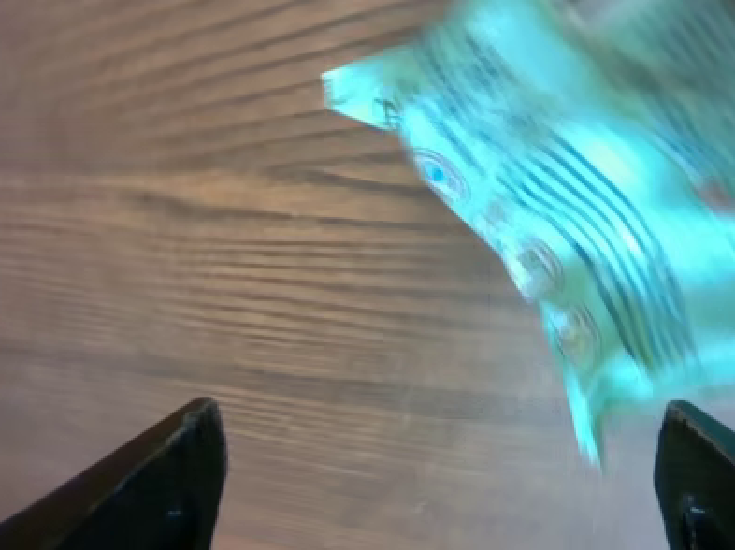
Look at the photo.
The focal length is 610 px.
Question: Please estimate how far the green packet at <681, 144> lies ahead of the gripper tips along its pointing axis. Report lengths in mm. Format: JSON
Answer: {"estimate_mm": 47}

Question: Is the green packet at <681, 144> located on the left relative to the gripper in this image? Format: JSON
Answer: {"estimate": false}

